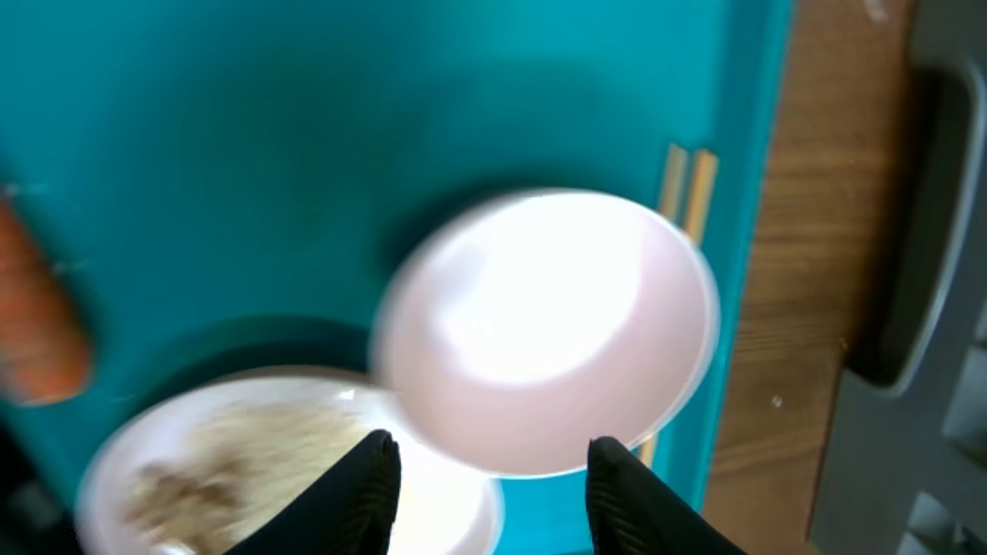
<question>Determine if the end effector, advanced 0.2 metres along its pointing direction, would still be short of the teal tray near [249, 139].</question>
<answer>No.</answer>
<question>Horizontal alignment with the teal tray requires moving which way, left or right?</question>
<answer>left</answer>
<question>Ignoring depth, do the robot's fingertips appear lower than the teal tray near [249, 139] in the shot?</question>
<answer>Yes.</answer>
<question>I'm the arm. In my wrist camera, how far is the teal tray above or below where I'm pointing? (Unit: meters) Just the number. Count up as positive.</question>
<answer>+0.039</answer>
